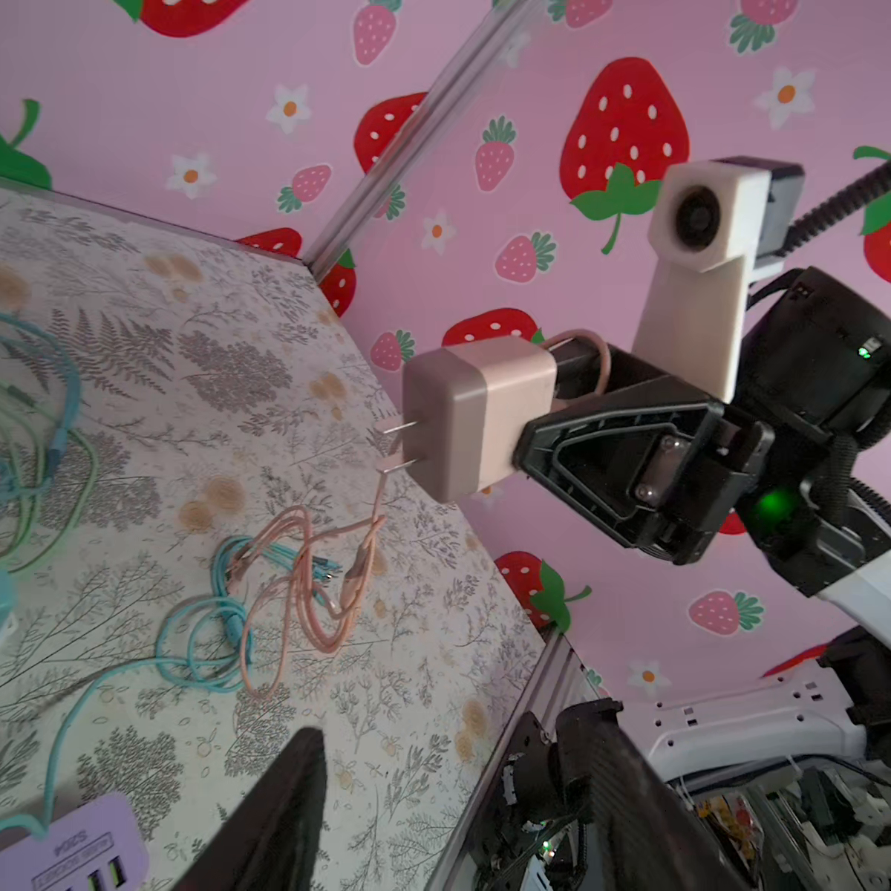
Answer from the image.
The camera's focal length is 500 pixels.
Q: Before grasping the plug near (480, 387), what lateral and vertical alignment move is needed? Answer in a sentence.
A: Go 0.004 m to the right and 0.038 m up.
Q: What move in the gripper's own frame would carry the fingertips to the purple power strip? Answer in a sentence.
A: Move 0.192 m to the left, 0.195 m down and 0.079 m forward.
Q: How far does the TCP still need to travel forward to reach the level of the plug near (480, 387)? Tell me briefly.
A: About 0.083 m, forward only.
